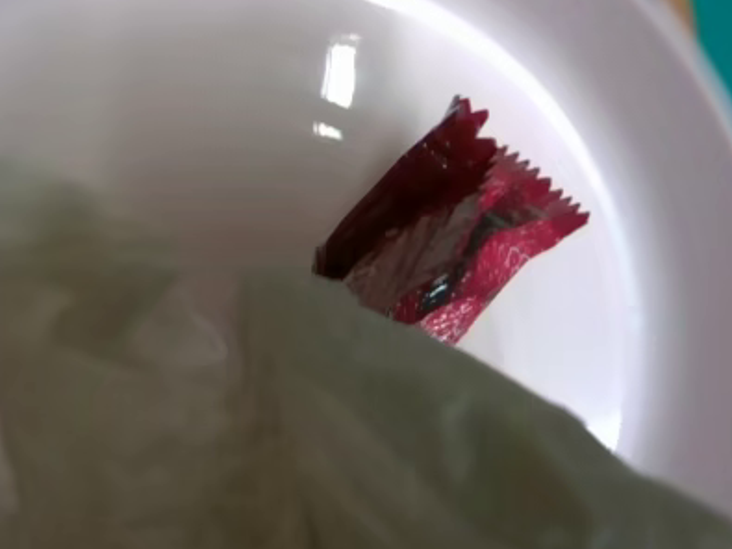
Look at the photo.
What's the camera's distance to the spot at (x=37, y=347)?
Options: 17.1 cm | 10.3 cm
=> 10.3 cm
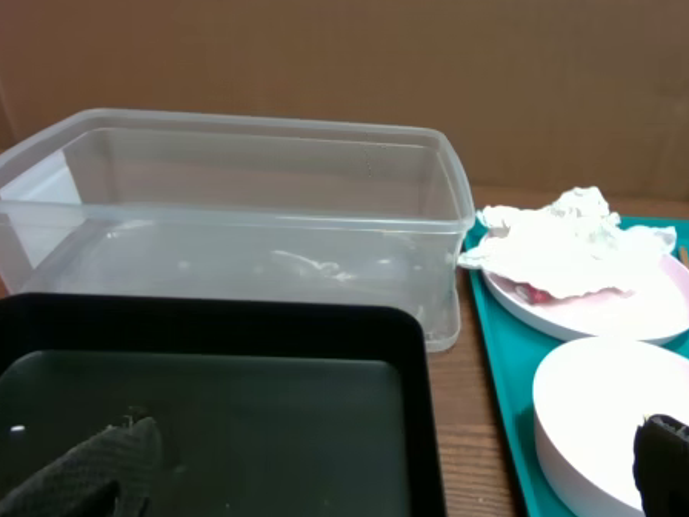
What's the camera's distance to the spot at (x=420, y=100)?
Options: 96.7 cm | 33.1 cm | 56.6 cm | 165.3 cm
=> 56.6 cm
